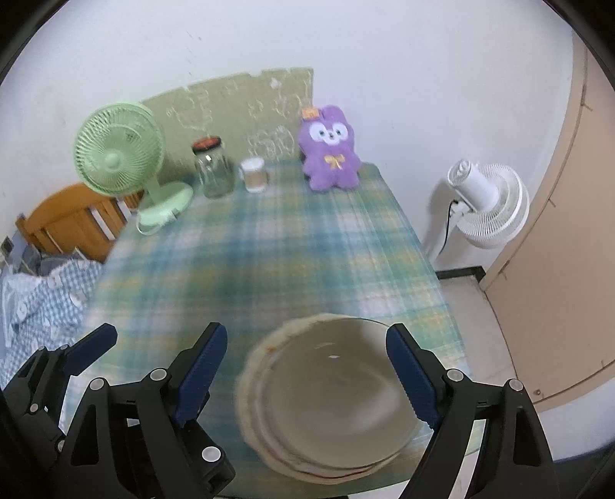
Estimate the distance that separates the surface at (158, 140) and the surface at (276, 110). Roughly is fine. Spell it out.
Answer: Thirty centimetres.
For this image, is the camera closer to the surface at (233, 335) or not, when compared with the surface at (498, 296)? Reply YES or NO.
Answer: YES.
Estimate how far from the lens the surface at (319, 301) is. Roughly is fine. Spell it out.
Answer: Thirty-five centimetres.
